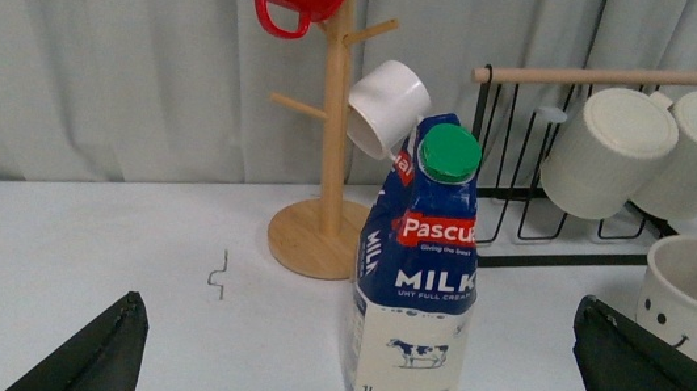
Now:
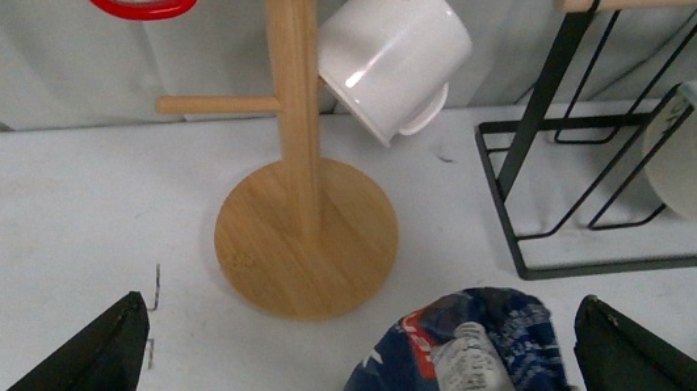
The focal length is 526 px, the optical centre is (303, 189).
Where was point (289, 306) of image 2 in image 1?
[318, 266]
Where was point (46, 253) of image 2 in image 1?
[148, 241]
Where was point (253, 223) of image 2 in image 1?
[294, 226]
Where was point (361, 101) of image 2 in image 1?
[373, 120]
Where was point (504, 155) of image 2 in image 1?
hidden
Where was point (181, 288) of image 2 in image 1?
[243, 261]
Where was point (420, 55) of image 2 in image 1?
[402, 98]
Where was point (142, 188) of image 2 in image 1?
[215, 212]
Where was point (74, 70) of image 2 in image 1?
[188, 128]
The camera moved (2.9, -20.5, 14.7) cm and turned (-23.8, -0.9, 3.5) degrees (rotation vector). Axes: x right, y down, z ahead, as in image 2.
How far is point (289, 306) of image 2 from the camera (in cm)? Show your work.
In image 1: (318, 266)
Lens distortion: small
Without the rotation = (318, 266) rotated by (23.8, 0.9, -3.5) degrees = (325, 42)
Disparity in y = 42 - 306 = -264 px
Pixels from centre = 42 - 189 = -147 px
Depth = (focal length * move down - pixels from centre * move ahead) / disparity = (526 * (-20.5) - (-147) * 14.7) / (-264) = (-10783 - (-2160.9)) / (-264) = -8622.1 / (-264) = 32.7 cm
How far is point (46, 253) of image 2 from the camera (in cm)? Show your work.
In image 1: (148, 241)
Lens distortion: small
Without the rotation = (148, 241) rotated by (23.8, 0.9, -3.5) degrees = (147, 27)
Disparity in y = 27 - 253 = -226 px
Pixels from centre = 27 - 189 = -162 px
Depth = (focal length * move down - pixels from centre * move ahead) / disparity = (526 * (-20.5) - (-162) * 14.7) / (-226) = (-10783 - (-2381.4)) / (-226) = -8401.6 / (-226) = 37.2 cm
